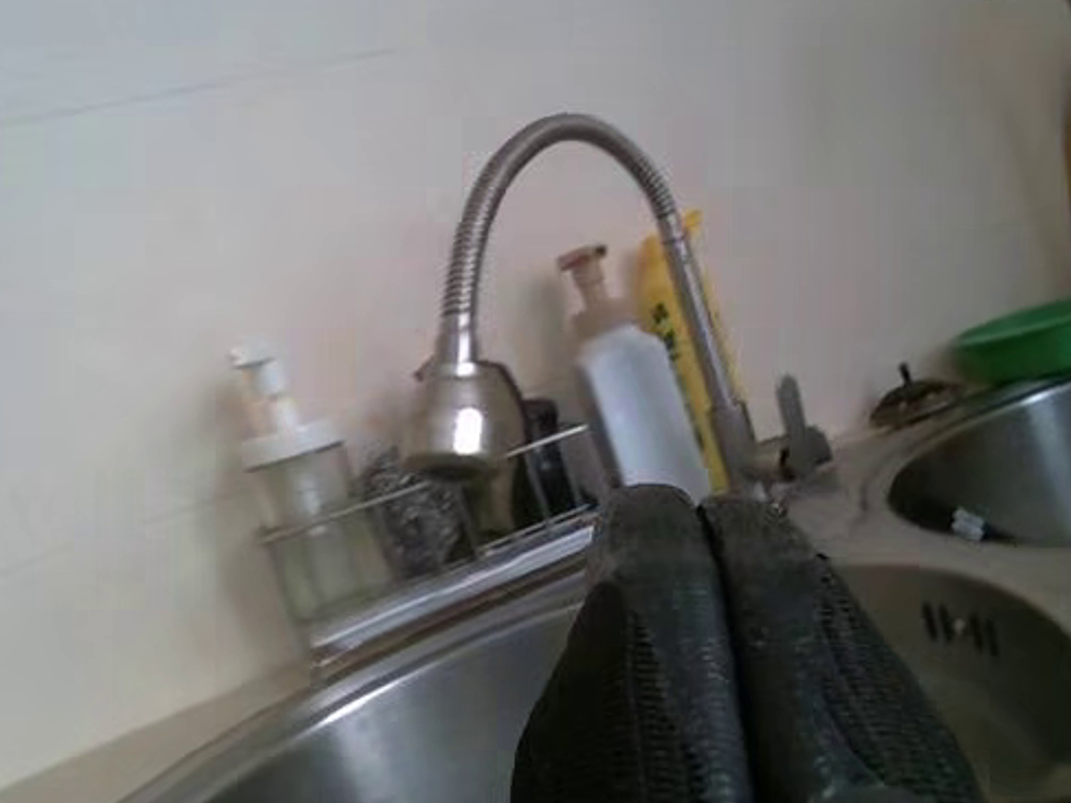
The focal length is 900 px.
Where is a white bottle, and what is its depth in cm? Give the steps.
Pixel: (634, 401)
Edge pixels: (583, 394), (670, 363)
Apparent size = √((670 - 583)² + (394 - 363)²) = 92 px
Real size ≈ 5.7 cm
Distance = focal length · real size / apparent size = 900 · 5.7 / 92 = 55.8 cm
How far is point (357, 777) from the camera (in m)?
0.430
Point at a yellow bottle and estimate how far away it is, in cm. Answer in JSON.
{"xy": [693, 390], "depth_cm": 58.6}
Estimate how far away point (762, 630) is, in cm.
6.8
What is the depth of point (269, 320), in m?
0.526
